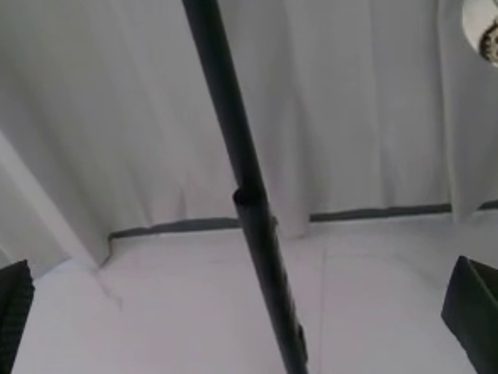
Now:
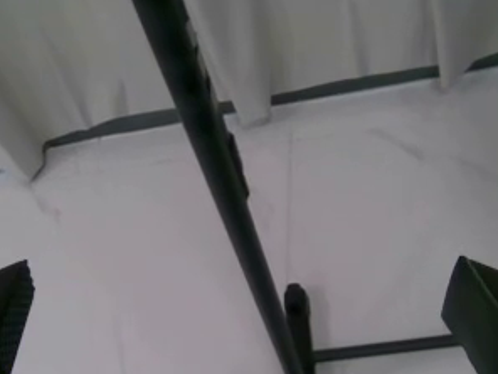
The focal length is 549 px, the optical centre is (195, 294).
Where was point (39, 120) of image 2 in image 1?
[107, 214]
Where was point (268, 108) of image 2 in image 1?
[306, 225]
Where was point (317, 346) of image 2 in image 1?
out of view
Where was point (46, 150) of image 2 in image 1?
[111, 241]
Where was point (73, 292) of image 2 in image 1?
[132, 373]
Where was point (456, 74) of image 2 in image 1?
[466, 213]
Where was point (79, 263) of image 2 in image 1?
[139, 347]
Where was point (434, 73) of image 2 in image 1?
[448, 209]
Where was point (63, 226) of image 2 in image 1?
[124, 312]
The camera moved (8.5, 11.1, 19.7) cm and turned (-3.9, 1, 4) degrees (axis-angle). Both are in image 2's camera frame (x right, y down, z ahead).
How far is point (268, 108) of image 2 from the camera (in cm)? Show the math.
Match in image 1: (306, 225)
Lens distortion: small
With the camera's turn undone = (306, 225) rotated by (3.9, -1, -4) degrees = (291, 180)
Disparity in y = 180 − 108 = 72 px
Pixels from centre = 180 − 294 = -114 px
Depth = (focal length × move down − pixels from centre × move ahead) ÷ disparity = (549 × 11.1 − (-114) × 19.7) ÷ 72 = (6093.9 − (-2245.8)) ÷ 72 = 8339.7 ÷ 72 = 115.8 cm
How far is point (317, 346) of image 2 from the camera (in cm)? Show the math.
Match in image 1: out of view, so can't triangulate
Depth ≈ 86.7 cm
